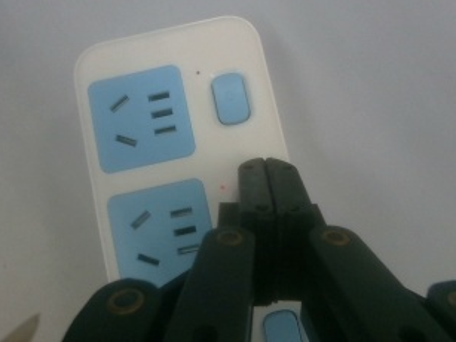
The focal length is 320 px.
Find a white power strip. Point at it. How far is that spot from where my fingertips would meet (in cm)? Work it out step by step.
Where the fingertips would meet: pixel (261, 182), depth ≈ 11.2 cm
White power strip: pixel (177, 109), depth ≈ 11.4 cm
Ahead = object depth − fingertip depth = 11.4 − 11.2 = 0.2 cm
Right of the fingertips ≈ -2.9 cm
Down from the fingertips ≈ -2.6 cm
Straight-line distance = √(ahead² + right² + down²) = √(0.2² + (-2.9)² + (-2.6)²) = 3.9 cm
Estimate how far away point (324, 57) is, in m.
0.145
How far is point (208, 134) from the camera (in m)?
0.113
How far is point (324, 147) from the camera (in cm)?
14.2
